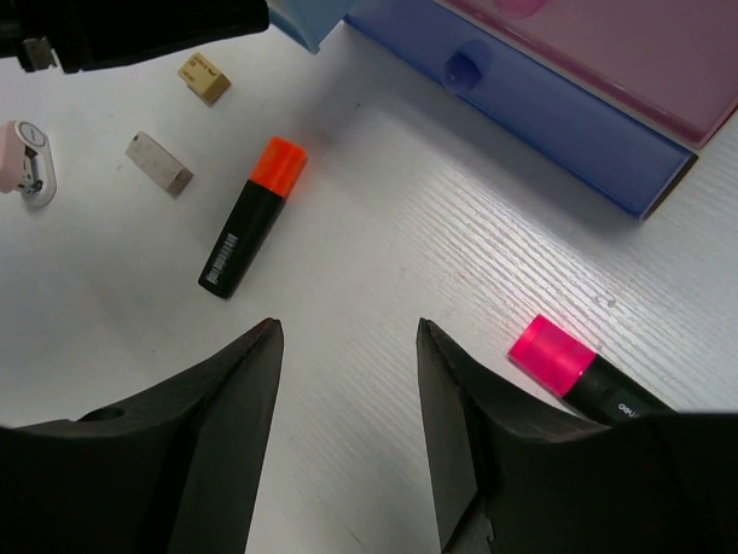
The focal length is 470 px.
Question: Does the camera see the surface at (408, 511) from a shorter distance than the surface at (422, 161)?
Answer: Yep

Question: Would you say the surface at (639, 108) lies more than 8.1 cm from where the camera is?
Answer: Yep

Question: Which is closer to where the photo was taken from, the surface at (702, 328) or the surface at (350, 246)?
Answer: The surface at (702, 328)

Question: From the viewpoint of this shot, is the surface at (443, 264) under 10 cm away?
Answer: Nope

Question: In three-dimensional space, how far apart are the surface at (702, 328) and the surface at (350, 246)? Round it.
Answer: Roughly 18 cm

